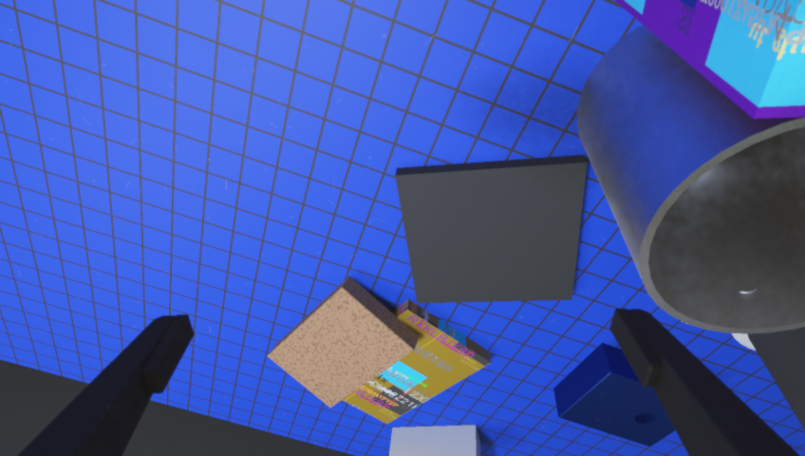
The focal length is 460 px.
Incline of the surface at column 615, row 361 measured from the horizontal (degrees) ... 90 degrees
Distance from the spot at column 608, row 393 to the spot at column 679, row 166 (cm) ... 25.7 cm
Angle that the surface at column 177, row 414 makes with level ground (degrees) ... 90 degrees
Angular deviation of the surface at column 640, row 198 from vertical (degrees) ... 0 degrees
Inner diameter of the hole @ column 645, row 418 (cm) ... 1.5 cm
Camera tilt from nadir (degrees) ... 38 degrees
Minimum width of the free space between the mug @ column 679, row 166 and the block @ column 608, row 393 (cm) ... 11.5 cm
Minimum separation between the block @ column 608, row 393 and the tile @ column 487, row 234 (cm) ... 6.3 cm
